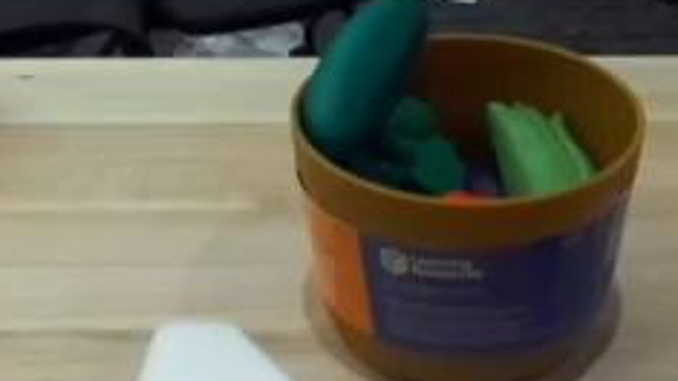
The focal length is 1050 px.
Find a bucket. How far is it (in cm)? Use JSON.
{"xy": [463, 284], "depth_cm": 37.9}
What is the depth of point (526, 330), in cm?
39.3
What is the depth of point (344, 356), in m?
0.430
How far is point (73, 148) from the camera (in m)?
0.569
